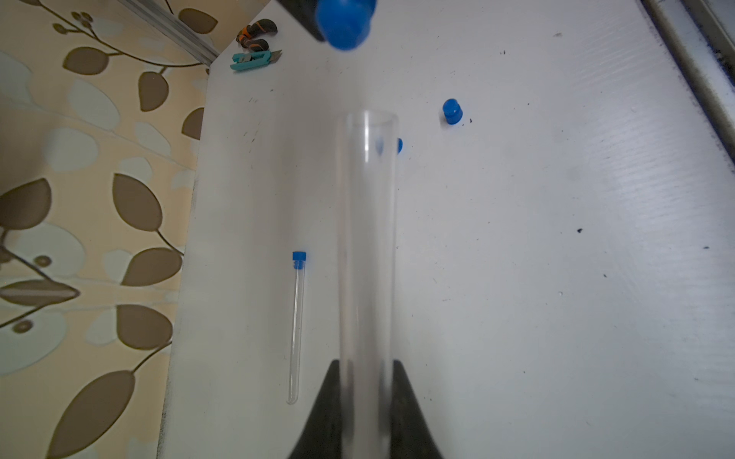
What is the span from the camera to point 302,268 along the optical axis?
1.070ft

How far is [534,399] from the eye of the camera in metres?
0.177

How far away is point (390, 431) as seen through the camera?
0.206 feet

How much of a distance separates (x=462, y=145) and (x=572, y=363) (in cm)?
18.1

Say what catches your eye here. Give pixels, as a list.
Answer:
- clear test tube [366,238]

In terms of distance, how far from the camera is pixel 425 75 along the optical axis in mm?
286

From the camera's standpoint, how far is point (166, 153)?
1.852ft

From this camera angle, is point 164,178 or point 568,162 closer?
point 568,162

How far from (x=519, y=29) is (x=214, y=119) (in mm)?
599

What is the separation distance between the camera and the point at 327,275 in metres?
0.302

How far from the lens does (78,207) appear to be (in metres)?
0.434

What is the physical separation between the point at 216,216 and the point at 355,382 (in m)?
0.495

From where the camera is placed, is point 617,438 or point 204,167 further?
point 204,167

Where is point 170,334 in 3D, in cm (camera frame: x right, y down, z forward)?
(-38.1, 19.3, 49.8)

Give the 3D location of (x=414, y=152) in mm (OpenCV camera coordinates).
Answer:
(51, -76, 273)

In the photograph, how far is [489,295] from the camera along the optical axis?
205 mm

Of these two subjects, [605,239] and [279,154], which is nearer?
[605,239]

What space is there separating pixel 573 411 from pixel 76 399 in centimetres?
62.8
